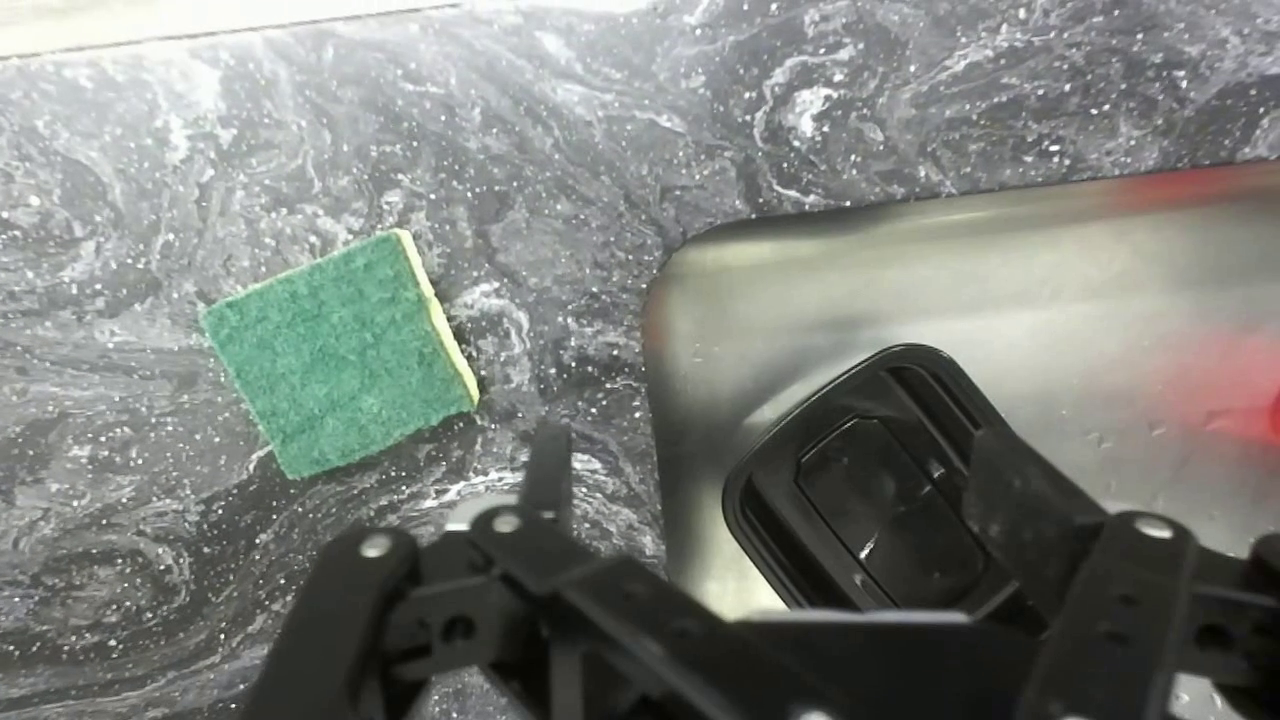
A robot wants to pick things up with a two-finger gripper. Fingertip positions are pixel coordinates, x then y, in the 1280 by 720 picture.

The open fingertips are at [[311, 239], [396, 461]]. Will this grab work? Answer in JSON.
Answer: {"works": true}

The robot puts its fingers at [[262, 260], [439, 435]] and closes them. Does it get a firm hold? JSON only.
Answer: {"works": true}

